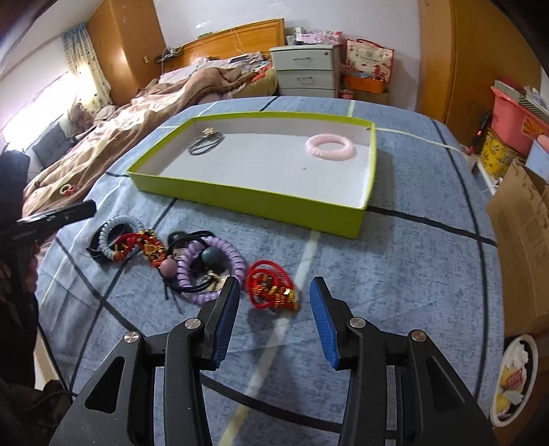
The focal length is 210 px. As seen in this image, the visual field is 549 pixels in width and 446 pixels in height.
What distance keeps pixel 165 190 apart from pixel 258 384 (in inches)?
7.99

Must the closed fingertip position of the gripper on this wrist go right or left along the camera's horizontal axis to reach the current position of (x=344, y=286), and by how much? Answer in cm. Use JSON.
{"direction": "right", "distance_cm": 4.5}

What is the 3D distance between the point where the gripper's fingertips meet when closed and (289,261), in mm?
26

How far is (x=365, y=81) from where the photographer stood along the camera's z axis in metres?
1.09

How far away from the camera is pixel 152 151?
0.815 feet

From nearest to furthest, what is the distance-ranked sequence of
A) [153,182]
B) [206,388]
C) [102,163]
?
[206,388], [153,182], [102,163]

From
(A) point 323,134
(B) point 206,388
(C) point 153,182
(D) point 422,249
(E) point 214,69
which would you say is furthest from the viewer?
(E) point 214,69

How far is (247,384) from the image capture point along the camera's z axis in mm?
98

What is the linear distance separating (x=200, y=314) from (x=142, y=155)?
252 mm

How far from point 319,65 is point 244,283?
1329 mm

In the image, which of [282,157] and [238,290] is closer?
[238,290]

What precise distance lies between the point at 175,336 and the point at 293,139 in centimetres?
24.4

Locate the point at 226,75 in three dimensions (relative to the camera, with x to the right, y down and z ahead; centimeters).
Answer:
(-29.2, -96.8, 104.3)

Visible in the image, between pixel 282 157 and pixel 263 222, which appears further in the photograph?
pixel 282 157

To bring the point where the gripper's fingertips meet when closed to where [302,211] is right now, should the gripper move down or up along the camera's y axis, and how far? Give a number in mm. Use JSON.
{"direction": "up", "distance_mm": 50}

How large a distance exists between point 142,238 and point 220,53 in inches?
80.00

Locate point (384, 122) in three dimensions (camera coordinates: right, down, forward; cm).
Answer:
(16.9, -16.3, 25.7)

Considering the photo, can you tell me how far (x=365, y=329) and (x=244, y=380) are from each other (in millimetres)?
78

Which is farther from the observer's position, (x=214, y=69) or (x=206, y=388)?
(x=214, y=69)

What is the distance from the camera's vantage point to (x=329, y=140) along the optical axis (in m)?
0.23

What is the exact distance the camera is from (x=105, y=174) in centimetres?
30.2

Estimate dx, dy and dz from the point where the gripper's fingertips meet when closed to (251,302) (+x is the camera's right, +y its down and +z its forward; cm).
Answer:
(-1.5, 1.1, 0.3)

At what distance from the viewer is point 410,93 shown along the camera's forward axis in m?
1.12

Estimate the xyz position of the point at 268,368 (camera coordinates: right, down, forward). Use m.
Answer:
(-0.003, 0.080, 0.104)

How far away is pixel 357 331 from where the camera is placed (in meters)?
0.07

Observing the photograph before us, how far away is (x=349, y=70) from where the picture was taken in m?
1.10

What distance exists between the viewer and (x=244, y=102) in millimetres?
383
